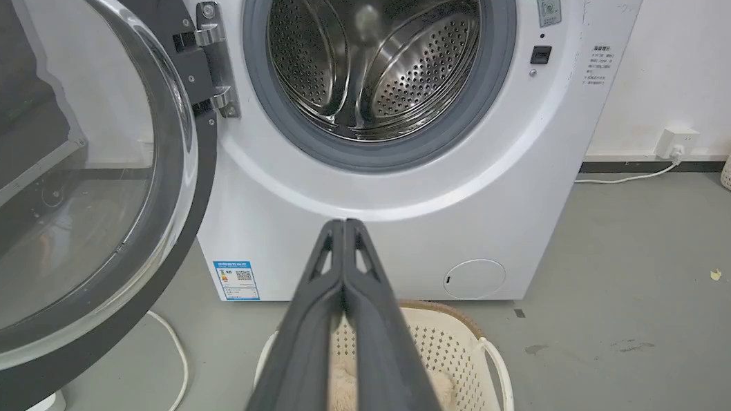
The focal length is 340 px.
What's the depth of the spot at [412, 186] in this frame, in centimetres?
It's roughly 53.5 centimetres from the lens.
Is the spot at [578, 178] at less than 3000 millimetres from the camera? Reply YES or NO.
YES
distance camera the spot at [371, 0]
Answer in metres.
Roughly 0.714 metres.
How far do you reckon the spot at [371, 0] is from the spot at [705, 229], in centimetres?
The distance is about 104.3 centimetres.
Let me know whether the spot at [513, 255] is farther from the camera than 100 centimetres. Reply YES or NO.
NO
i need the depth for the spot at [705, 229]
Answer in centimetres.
About 89.2 centimetres.
